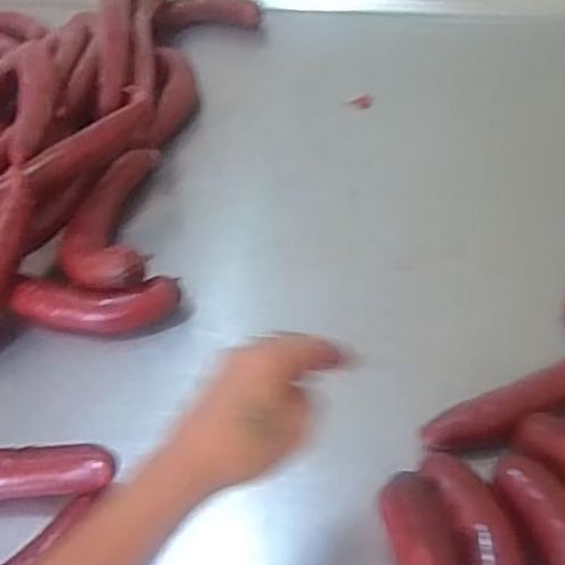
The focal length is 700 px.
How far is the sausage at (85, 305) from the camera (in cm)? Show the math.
Opposite edges: (9, 307), (181, 306)
Physical size ~ 17.0 cm
Apparent size = sqrt((181 - 9)**2 + (307 - 306)**2) = 172 px
Distance = focal length * physical size / apparent size = 700 * 17.0 / 172 = 69.2 cm
